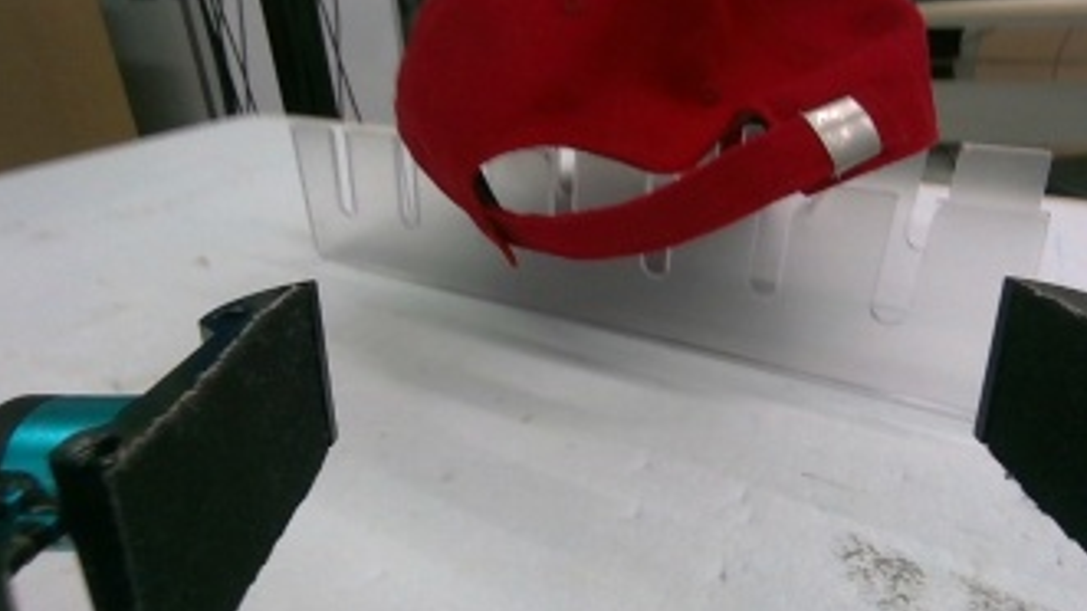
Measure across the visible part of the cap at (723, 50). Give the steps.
Physical size: about 18.4 cm
Edges: (397, 123), (913, 8)
Size in pixels = sqrt((913 - 397)^2 + (123 - 8)^2) = 529 px
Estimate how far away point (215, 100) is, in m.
2.046
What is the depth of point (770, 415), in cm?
21.9
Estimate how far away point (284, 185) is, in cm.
46.9
